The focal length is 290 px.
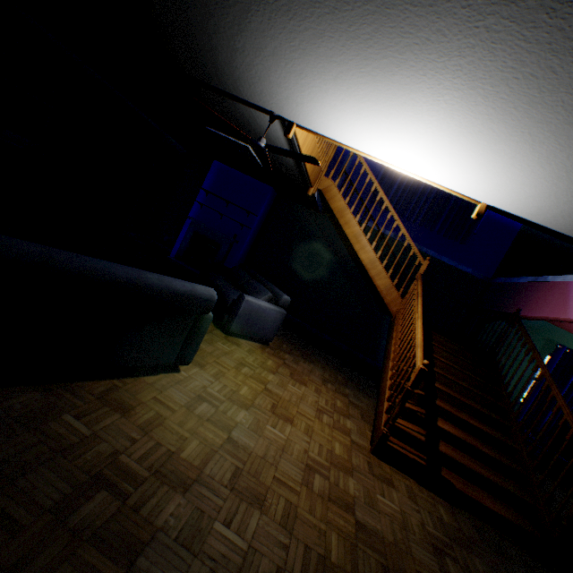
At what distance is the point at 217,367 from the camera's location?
144 inches

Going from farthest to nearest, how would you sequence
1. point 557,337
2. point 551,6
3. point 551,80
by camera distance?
point 557,337
point 551,80
point 551,6

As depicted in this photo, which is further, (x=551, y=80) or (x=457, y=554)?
(x=457, y=554)

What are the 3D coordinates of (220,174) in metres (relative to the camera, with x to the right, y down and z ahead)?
(-1.95, -3.32, 8.47)

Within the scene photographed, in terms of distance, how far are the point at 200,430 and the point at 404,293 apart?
700cm

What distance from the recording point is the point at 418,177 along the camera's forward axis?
339 cm

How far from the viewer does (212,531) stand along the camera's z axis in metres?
1.72

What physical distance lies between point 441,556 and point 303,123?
15.1 feet

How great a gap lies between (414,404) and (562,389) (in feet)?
18.7

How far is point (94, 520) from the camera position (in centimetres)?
149

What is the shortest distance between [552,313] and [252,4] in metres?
6.16

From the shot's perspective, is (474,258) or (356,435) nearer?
(356,435)

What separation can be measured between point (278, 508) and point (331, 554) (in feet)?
1.45

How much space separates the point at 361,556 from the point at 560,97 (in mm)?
3249

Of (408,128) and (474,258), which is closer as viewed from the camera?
(408,128)

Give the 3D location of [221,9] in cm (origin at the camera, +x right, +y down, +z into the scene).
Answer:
(-53, -227, 235)

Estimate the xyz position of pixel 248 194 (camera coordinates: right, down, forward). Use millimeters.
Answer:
(-1104, -2663, 8312)

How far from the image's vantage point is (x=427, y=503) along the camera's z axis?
121 inches

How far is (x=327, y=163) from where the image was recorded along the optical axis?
20.7 ft

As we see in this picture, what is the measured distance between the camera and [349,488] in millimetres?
2695

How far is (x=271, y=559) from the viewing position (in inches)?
68.4

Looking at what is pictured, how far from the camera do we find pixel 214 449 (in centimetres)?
234

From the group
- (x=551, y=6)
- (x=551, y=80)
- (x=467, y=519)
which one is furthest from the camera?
(x=467, y=519)
